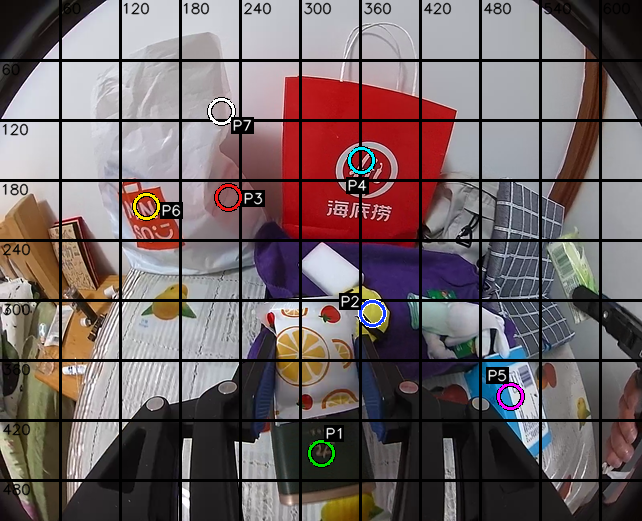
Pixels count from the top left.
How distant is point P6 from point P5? 474 mm
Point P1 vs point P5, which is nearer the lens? Point P1
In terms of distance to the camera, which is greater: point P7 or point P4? Point P4
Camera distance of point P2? 290 mm
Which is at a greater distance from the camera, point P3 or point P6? Point P3
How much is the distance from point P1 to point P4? 326 mm
